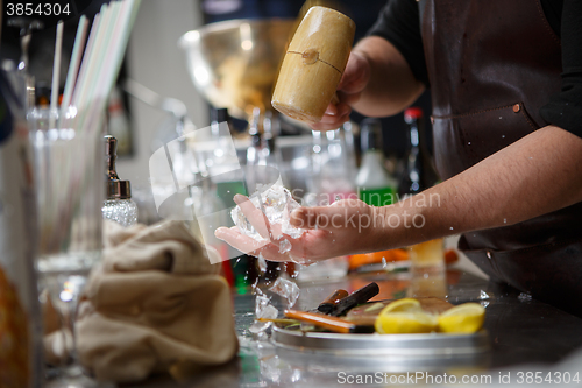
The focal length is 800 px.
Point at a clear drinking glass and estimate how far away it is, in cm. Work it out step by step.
Position in the image: (66, 212)
Edges: (66, 110), (71, 385)
Span in pixels = sqrt((71 - 66)^2 + (385 - 110)^2) = 275 px
Real span: about 20.8 cm
Depth = focal length * real span / span in pixels = 800 * 20.8 / 275 = 60.5 cm
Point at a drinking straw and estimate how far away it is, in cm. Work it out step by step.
Position in the image: (56, 71)
Edges: (51, 128), (61, 20)
Span in pixels = sqrt((61 - 51)^2 + (128 - 20)^2) = 108 px
Real span: about 9.5 cm
Depth = focal length * real span / span in pixels = 800 * 9.5 / 108 = 70.4 cm
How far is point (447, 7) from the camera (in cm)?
102.0
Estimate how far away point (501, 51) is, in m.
0.94
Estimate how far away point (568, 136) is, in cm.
76.7
